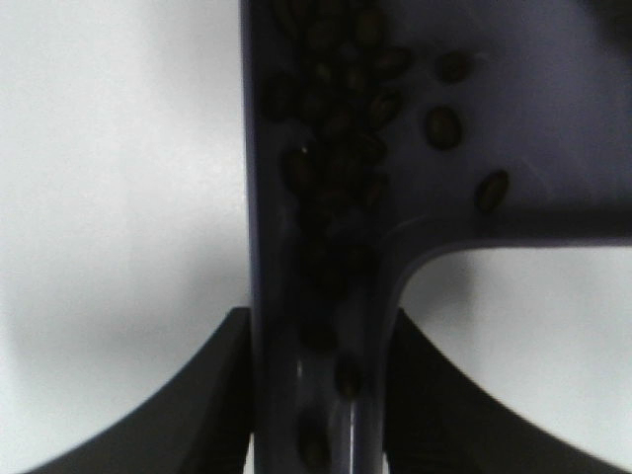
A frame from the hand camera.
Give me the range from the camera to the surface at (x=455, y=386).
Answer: Looks like 8.2 cm.
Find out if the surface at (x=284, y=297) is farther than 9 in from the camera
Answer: no
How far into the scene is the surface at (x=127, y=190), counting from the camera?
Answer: The depth is 12.0 cm.
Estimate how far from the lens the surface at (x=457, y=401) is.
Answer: 7.8 cm, roughly.
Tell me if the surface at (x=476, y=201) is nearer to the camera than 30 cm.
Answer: yes
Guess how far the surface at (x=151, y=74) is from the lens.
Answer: 11.6 cm, roughly.
